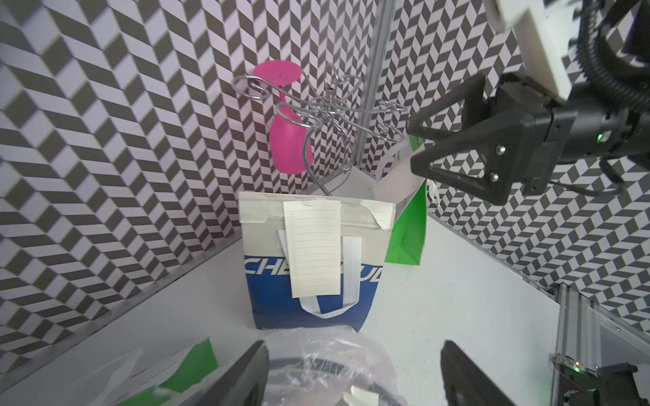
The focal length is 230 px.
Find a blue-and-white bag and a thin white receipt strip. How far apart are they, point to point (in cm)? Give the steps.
Blue-and-white bag: pixel (366, 216), depth ≈ 28.8 cm
Thin white receipt strip: pixel (312, 217), depth ≈ 27.6 cm
Gap in the image plane ≈ 6.7 cm
Depth gap = 28.8 - 27.6 = 1.2 cm
Total distance = sqrt(gap in the image plane^2 + depth gap^2) = sqrt(6.7^2 + 1.2^2) = 6.8 cm
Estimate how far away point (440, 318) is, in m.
0.501
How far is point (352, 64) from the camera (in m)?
0.576
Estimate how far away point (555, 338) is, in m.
0.518
